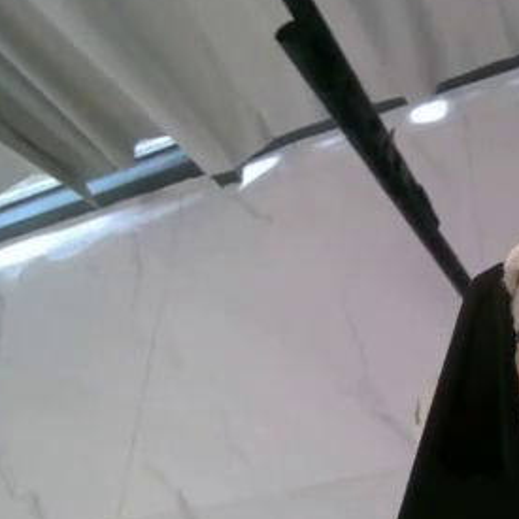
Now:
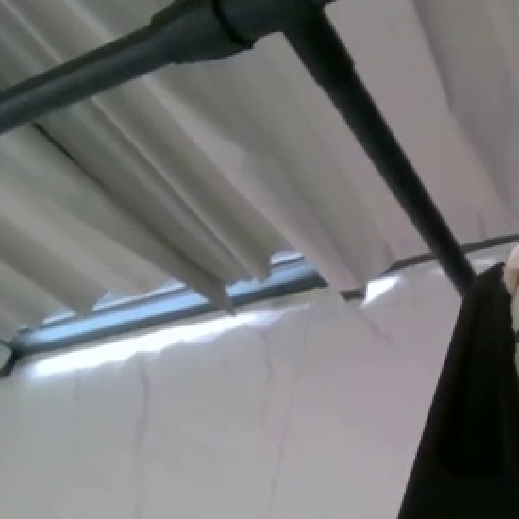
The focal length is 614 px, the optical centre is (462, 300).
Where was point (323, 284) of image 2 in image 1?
[197, 172]
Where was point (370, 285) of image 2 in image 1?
[247, 168]
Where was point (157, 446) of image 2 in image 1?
[15, 362]
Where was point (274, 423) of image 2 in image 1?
[146, 320]
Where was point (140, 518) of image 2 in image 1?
out of view
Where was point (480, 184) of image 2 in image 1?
[353, 35]
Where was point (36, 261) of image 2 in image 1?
out of view
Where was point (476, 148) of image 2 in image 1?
out of view
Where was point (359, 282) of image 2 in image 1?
[233, 163]
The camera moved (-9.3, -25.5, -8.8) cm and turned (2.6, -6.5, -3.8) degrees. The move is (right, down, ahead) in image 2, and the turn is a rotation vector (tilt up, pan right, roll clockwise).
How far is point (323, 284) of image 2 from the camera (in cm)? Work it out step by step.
Match in image 1: (197, 172)
Lens distortion: small
Corrected for the turn = (197, 172) rotated by (-2.6, 6.5, 3.8) degrees = (286, 191)
Disparity in y = 191 − 284 = -93 px
Pixels from centre = 191 − 300 = -109 px
Depth = (focal length × move down − pixels from centre × move ahead) / disparity = (614 × (-25.5) − (-109) × (-8.8)) / (-93) = (-15657 − 959.2) / (-93) = -16616.2 / (-93) = 178.7 cm
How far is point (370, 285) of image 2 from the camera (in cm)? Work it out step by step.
Match in image 1: (247, 168)
Lens distortion: small
Corrected for the turn = (247, 168) rotated by (-2.6, 6.5, 3.8) degrees = (332, 189)
Disparity in y = 189 − 285 = -96 px
Pixels from centre = 189 − 300 = -111 px
Depth = (focal length × move down − pixels from centre × move ahead) / disparity = (614 × (-25.5) − (-111) × (-8.8)) / (-96) = (-15657 − 976.8) / (-96) = -16633.8 / (-96) = 173.3 cm
